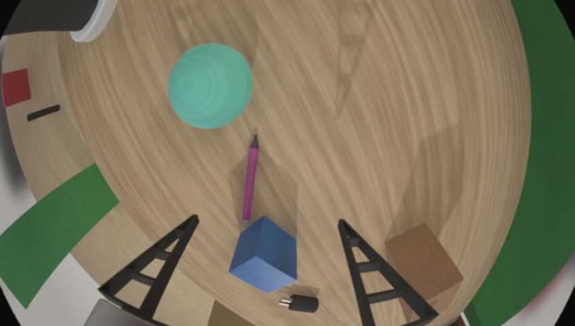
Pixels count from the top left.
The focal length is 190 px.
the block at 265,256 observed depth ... 14.5 centimetres.
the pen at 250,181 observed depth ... 16.3 centimetres.
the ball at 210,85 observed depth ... 8.9 centimetres.
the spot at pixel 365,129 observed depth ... 15.1 centimetres.
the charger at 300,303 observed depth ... 22.8 centimetres.
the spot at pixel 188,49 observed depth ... 12.7 centimetres.
